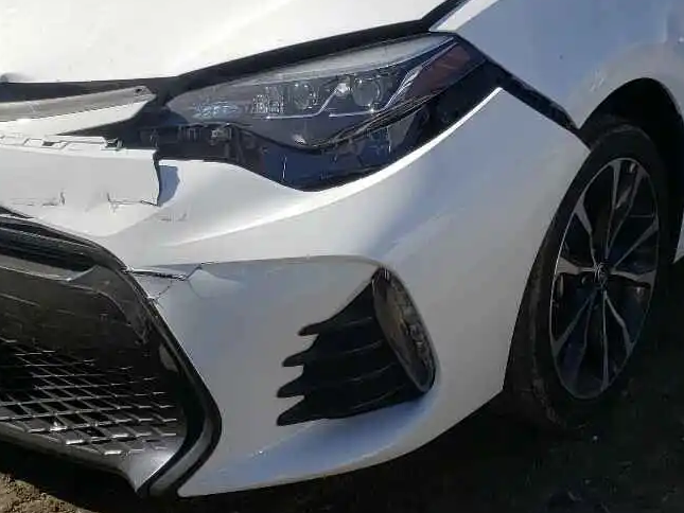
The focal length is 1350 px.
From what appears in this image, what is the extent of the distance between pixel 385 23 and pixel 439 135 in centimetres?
23

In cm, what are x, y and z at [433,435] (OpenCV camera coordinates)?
(17, 33, 252)

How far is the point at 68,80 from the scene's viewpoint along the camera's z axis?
2404 millimetres

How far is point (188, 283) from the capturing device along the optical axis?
2.27 metres

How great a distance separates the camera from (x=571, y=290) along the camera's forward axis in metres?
2.86

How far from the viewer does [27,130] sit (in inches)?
93.6

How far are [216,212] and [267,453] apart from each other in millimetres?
438

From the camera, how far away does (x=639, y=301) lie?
313cm

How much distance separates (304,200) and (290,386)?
330mm

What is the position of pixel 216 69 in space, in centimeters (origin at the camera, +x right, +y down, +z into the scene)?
(-22, -33, 235)

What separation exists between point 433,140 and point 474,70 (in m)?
0.18

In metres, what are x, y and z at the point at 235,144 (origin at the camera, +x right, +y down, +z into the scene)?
(-0.18, -0.19, 2.32)

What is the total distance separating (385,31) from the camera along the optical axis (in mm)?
2412

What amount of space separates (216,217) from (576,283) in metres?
0.93

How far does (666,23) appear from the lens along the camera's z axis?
9.53ft

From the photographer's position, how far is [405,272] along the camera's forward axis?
2.33 meters

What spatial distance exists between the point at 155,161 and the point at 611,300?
1209mm

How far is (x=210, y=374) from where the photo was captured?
2.32 m
